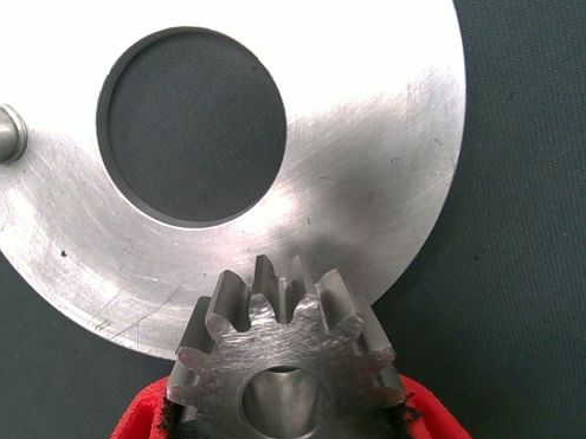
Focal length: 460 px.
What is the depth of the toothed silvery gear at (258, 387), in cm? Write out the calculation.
True span ≈ 3.8 cm
Endpoints: (186, 422), (381, 330)
Span in pixels = √((381 - 186)² + (422 - 330)²) = 216 px
Distance from the camera = focal length · true span / span in pixels = 460 · 3.8 / 216 = 8.1 cm
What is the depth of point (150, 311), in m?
0.135
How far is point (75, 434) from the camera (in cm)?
16.3
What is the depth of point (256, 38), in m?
0.108
